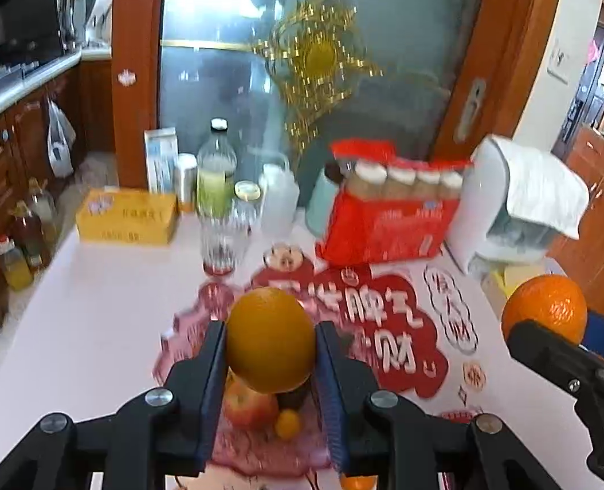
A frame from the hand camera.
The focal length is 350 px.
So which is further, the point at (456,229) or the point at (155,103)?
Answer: The point at (456,229)
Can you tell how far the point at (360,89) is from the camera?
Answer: 647 mm
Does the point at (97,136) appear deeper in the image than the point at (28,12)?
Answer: Yes
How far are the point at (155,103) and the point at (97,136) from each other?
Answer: 1638 mm
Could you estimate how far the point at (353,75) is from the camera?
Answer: 626 mm
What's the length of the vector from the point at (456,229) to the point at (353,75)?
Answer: 391 mm
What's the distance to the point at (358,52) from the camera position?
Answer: 599 mm
